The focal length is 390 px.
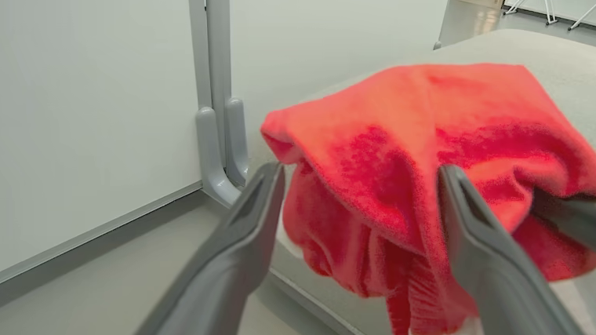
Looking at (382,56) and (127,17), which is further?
(382,56)

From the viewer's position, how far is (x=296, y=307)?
66.3 centimetres

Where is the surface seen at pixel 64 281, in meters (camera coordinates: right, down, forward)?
(-0.388, 0.190, 0.690)

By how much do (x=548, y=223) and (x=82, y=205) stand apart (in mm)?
685

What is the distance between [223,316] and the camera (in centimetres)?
7.4

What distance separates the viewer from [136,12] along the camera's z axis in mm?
589

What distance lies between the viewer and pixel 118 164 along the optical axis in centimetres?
67.4

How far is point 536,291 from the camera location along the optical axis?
0.064 m

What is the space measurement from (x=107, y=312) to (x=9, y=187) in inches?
9.32

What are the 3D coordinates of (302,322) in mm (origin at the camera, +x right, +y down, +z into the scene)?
(9, 254, 639)

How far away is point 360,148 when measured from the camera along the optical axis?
106mm

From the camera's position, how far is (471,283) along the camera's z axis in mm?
79

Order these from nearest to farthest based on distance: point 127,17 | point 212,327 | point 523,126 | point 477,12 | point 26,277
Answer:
1. point 212,327
2. point 523,126
3. point 127,17
4. point 26,277
5. point 477,12

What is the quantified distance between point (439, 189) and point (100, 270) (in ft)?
2.432

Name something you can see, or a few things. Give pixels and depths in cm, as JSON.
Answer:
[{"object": "fabric", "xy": [411, 143], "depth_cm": 10.4}]

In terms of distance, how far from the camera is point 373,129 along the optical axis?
0.348 feet

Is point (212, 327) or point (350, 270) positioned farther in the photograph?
point (350, 270)

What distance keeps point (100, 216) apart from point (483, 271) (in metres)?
0.720
